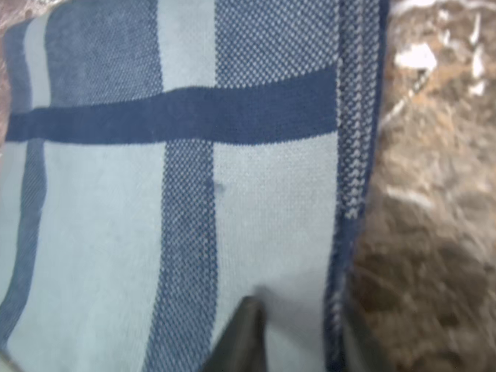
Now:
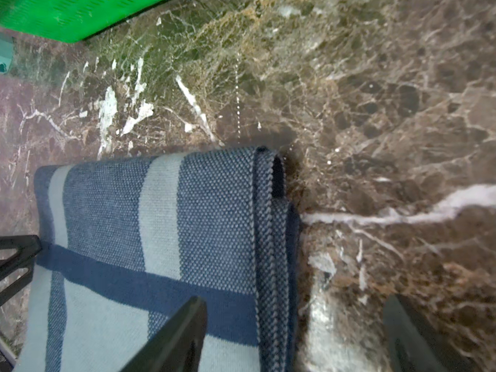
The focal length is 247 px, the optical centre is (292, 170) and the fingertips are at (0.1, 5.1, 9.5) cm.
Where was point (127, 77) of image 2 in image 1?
out of view
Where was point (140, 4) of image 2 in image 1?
out of view
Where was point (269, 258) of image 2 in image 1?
[356, 19]
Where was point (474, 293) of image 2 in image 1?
out of view
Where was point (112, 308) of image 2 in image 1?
[112, 155]
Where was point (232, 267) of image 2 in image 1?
[298, 43]
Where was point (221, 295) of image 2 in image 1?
[279, 88]
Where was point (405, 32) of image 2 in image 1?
out of view
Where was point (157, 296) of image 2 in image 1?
[180, 116]
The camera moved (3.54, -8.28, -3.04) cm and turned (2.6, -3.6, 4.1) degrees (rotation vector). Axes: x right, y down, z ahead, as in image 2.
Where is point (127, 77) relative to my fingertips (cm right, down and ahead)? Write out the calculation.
Same point in image 1: out of view, so can't triangulate
Depth by eye ≈ 22.7 cm
Right of the camera ≈ -15.2 cm
Down from the camera ≈ -8.0 cm
Offset = (right, down, depth) - fingertips = (-15.2, -8.0, 22.7) - (0.1, 5.1, 9.5) = (-15.3, -13.1, 13.2) cm
Between the fingers? no
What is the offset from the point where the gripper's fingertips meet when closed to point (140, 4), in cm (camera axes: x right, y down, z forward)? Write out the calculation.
Same point in image 1: out of view, so can't triangulate
Depth by eye ≈ 20.0 cm
Right of the camera ≈ -12.3 cm
Down from the camera ≈ -12.5 cm
Offset = (right, down, depth) - fingertips = (-12.3, -12.5, 20.0) - (0.1, 5.1, 9.5) = (-12.4, -17.6, 10.5) cm
Between the fingers? no
